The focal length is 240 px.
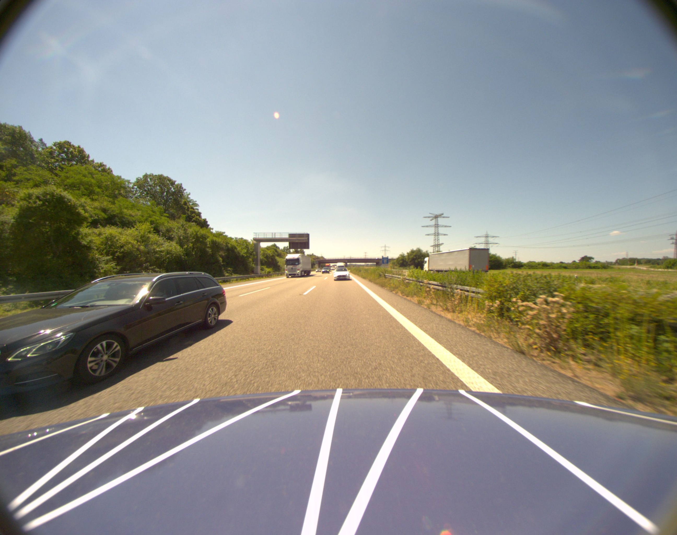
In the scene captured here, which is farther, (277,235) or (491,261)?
(277,235)

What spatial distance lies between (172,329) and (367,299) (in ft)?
27.3

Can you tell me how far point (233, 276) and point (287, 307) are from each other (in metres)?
28.2

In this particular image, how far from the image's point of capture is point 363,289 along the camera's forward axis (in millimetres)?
16613

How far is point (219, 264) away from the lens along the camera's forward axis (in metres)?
33.8

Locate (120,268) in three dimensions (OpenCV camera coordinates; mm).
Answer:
(-17511, -151, 18960)

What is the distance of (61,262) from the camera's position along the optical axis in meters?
14.8

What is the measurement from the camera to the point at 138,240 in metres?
23.2

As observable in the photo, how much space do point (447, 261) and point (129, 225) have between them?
4136 centimetres

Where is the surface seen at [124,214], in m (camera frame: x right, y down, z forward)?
(-23.13, -6.01, 25.49)

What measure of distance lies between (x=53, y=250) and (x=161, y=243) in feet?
37.0

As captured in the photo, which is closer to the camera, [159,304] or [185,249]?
[159,304]

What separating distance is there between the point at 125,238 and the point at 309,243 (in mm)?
29120

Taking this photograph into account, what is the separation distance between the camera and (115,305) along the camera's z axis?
5334 mm

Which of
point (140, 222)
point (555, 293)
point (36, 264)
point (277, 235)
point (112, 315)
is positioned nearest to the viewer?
point (112, 315)

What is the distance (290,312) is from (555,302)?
754 centimetres

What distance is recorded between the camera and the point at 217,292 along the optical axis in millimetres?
6834

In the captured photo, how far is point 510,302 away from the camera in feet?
18.8

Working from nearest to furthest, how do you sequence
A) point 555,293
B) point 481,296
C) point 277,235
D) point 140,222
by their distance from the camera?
point 555,293 → point 481,296 → point 140,222 → point 277,235

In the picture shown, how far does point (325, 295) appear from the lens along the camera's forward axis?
46.0 ft

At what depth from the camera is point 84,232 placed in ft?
56.5

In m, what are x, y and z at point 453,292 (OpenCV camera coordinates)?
(3.70, 0.73, 7.75)

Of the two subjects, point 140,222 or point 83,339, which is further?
point 140,222
